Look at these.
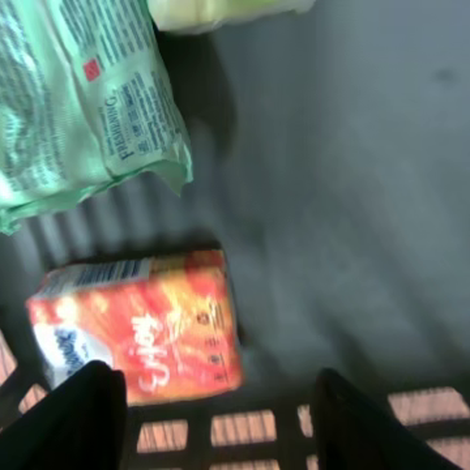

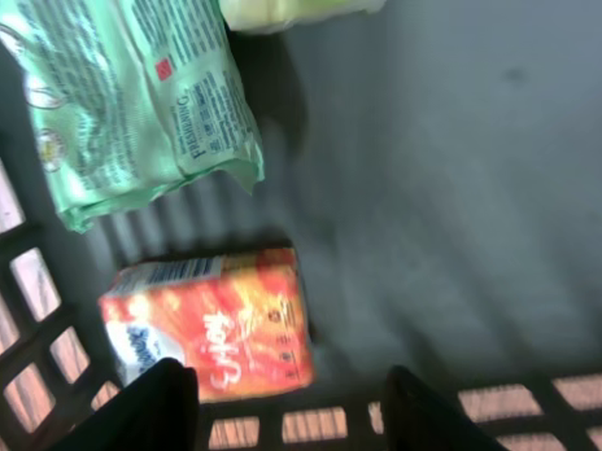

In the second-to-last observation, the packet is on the left.
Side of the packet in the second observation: left.
